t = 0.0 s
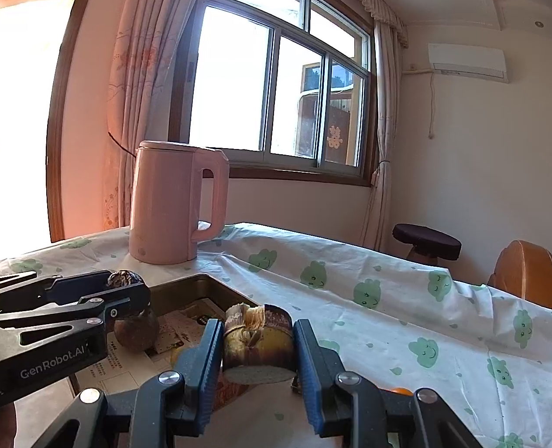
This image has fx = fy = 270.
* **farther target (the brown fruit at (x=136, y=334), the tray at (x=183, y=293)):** the tray
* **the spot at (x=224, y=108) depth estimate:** 1.348 m
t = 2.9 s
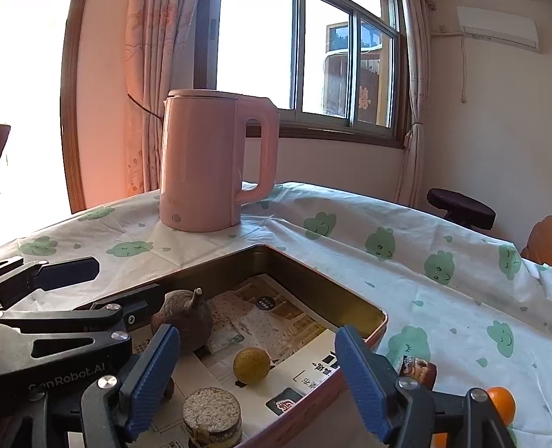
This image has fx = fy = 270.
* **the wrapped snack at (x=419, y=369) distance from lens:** 0.144 m
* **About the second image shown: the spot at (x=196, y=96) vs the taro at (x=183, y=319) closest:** the taro at (x=183, y=319)
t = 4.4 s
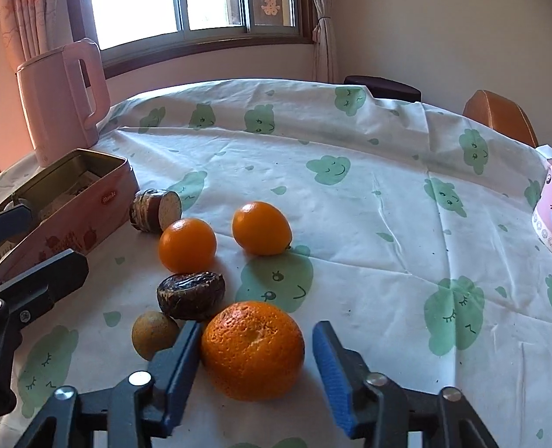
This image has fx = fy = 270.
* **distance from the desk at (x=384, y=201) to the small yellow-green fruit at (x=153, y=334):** 0.202 m
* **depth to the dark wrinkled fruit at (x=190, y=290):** 0.120 m
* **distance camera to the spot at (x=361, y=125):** 0.302 m
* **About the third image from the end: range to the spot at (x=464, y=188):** 1.939 m
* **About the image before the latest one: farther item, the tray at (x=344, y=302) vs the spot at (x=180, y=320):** the tray at (x=344, y=302)
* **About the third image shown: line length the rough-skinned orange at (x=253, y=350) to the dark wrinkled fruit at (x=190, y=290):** 0.046 m
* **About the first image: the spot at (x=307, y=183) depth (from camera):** 1.766 m
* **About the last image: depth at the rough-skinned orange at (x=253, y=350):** 0.092 m
